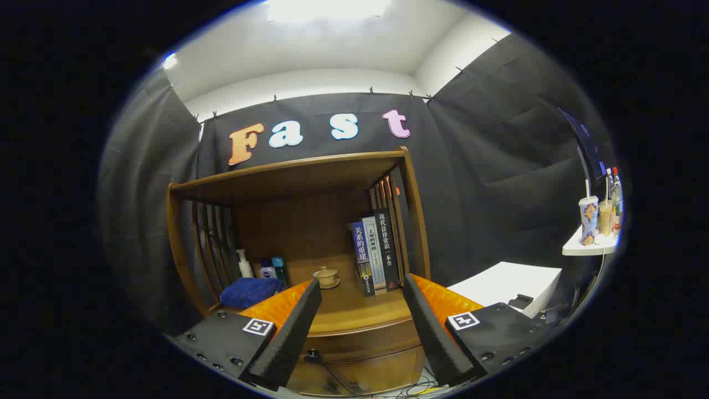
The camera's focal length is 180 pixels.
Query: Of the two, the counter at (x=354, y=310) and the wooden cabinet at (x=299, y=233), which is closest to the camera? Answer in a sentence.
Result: The counter is nearer.
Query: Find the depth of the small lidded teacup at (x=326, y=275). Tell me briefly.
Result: 0.545m.
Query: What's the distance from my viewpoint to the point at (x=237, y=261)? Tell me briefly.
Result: Close to 0.538m.
